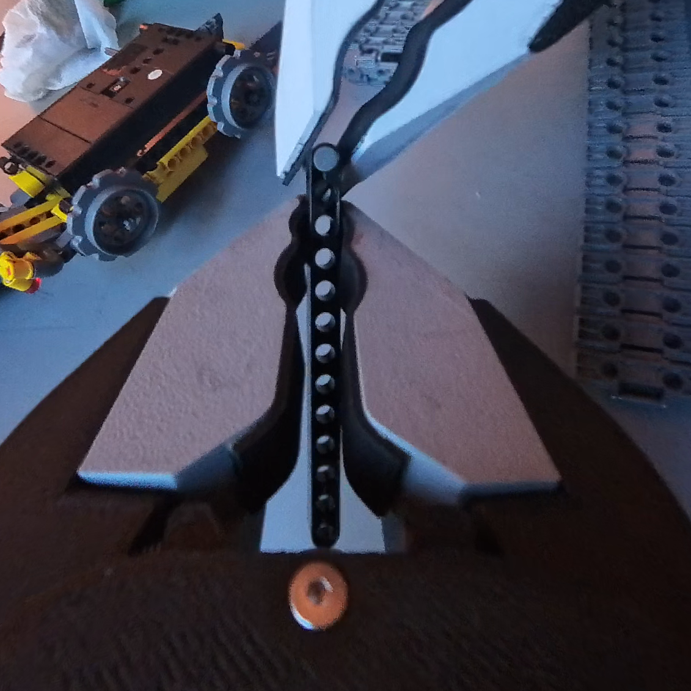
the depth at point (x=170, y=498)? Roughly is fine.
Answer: About 7 cm.
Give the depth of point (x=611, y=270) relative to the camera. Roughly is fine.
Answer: About 17 cm.
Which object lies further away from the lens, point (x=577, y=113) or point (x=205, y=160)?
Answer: Point (x=205, y=160).
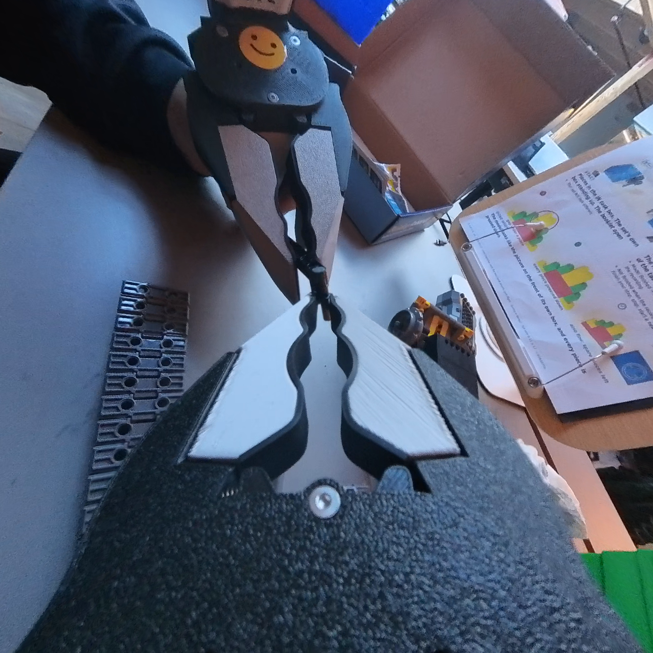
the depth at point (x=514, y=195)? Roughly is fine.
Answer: About 39 cm.
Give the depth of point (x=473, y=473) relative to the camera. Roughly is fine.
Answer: About 6 cm.
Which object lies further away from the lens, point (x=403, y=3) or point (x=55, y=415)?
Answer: Point (x=403, y=3).
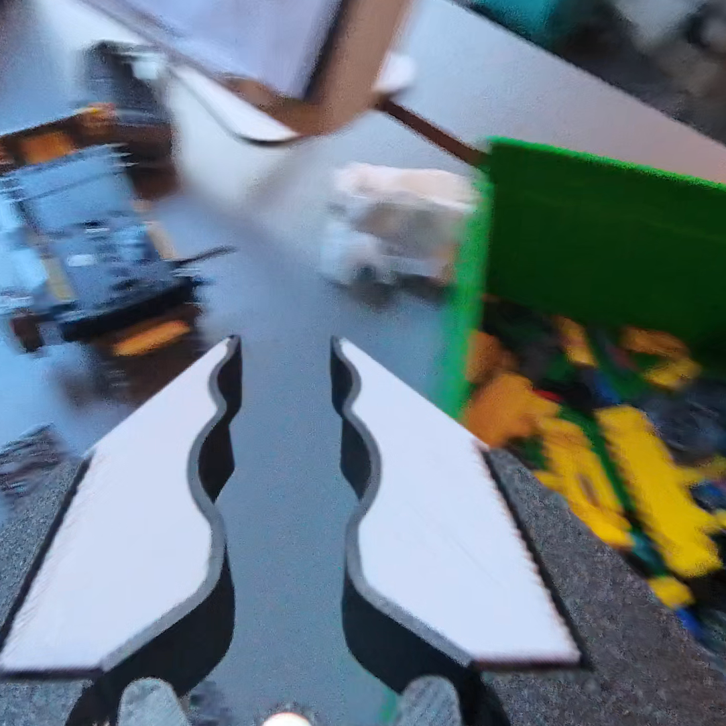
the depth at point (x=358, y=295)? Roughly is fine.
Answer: About 36 cm.
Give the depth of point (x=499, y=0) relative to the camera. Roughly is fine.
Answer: About 181 cm.
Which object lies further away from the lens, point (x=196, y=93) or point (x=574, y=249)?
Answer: Point (x=196, y=93).
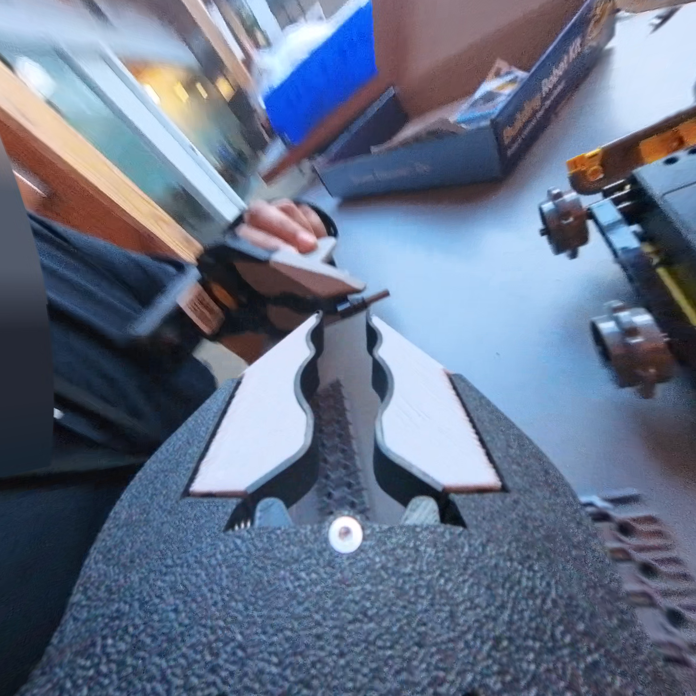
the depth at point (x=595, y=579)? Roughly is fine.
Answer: About 5 cm.
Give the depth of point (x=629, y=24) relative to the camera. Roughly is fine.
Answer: About 33 cm.
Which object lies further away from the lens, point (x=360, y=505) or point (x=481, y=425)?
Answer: Point (x=360, y=505).
